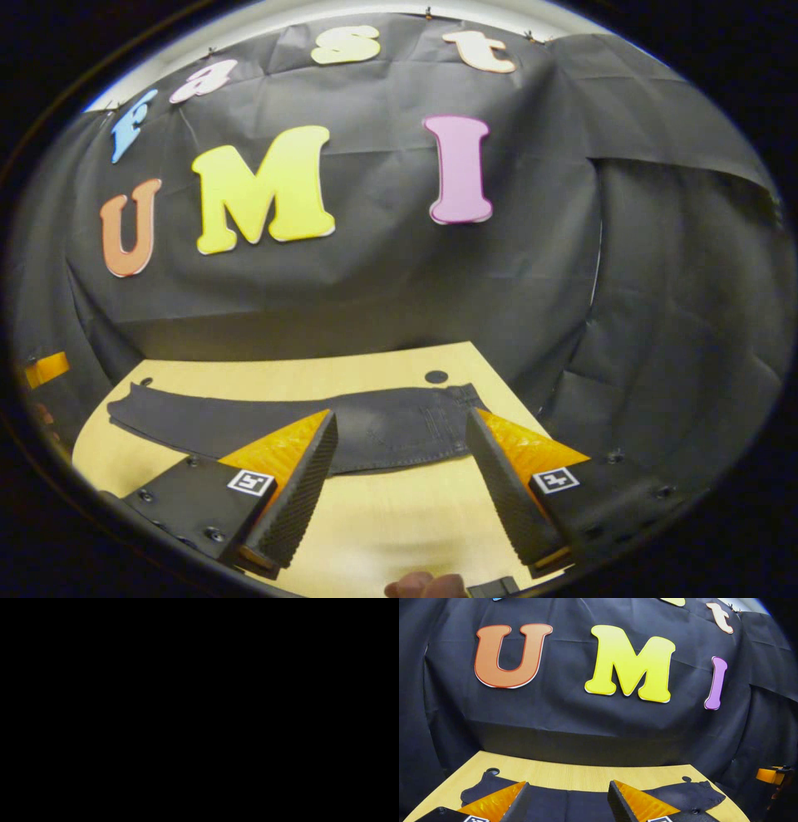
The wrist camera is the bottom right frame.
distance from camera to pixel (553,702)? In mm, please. Around 545 millimeters.
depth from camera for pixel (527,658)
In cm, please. 50.1 centimeters.
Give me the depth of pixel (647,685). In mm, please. Around 576 millimeters.
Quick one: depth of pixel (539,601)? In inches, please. The camera is 18.3 inches from pixel (539,601).
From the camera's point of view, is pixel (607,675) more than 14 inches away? yes
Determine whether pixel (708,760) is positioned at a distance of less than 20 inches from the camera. no
